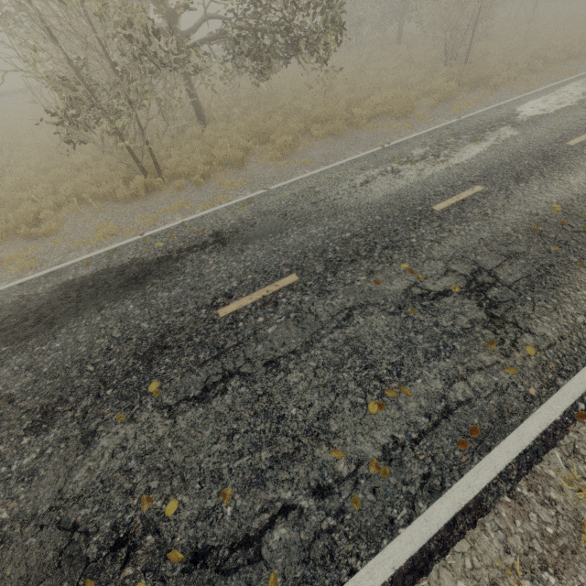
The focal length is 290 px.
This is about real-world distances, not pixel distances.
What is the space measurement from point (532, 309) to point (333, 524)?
158 inches

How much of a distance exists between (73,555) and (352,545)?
270 centimetres

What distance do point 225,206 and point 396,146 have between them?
565 centimetres

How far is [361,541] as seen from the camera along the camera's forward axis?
2.76m

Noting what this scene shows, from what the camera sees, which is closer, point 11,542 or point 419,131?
point 11,542

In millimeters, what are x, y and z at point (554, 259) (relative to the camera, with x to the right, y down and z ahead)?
(4426, -566, 4961)

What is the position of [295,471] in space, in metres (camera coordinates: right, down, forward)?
(0.02, 1.93, 3.18)

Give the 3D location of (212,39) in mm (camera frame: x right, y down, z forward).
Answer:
(-2901, -9167, 10609)

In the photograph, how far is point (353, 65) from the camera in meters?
19.4

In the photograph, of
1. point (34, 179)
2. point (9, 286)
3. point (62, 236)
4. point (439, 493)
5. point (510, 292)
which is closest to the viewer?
point (439, 493)

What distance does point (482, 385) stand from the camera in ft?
11.9

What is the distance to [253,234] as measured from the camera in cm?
638

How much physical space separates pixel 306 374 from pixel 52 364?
386 centimetres

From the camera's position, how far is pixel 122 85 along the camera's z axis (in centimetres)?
812

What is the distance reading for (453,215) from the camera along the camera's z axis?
605 centimetres

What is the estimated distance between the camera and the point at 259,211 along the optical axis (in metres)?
7.13

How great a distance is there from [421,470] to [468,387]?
1.20 metres

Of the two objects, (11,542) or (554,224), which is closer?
(11,542)

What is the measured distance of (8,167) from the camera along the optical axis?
37.9 ft

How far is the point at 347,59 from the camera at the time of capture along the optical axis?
1975 centimetres

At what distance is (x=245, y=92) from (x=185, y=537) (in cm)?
1868

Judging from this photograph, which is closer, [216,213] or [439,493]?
[439,493]

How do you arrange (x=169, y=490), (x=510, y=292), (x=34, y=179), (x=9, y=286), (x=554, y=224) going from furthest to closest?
1. (x=34, y=179)
2. (x=9, y=286)
3. (x=554, y=224)
4. (x=510, y=292)
5. (x=169, y=490)
